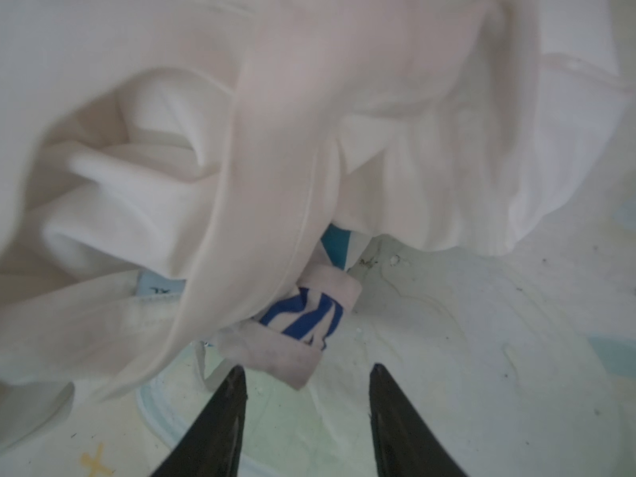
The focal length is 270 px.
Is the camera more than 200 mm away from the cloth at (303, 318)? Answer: No.
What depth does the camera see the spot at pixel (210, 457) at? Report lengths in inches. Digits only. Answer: 2.5
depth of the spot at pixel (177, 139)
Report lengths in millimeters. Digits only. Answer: 65
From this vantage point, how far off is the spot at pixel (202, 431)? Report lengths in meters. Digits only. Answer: 0.067
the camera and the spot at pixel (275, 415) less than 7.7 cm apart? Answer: No.
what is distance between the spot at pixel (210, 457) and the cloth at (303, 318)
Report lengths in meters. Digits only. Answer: 0.038
